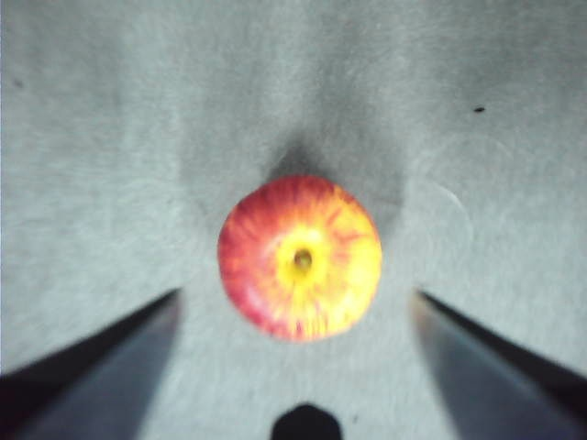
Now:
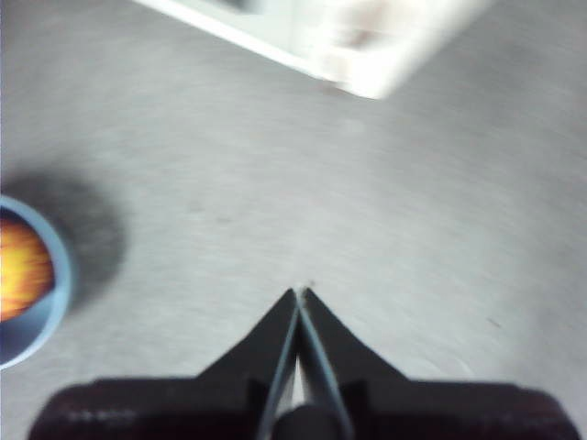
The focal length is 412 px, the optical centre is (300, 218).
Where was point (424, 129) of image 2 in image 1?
out of view
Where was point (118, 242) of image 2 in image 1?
out of view
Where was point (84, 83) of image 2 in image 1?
out of view
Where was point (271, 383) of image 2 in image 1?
on the gripper
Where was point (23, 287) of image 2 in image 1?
out of view
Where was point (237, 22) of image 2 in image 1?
out of view
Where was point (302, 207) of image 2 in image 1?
[106, 30]
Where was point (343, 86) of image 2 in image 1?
out of view
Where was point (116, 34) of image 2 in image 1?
out of view
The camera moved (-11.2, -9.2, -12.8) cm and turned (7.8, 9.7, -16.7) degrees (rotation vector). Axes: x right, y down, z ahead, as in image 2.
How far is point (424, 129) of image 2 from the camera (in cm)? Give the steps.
Match in image 1: out of view, so can't triangulate
Depth by eye ≈ 34.8 cm
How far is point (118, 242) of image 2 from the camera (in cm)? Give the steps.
Match in image 1: out of view, so can't triangulate
Depth by eye ≈ 33.4 cm
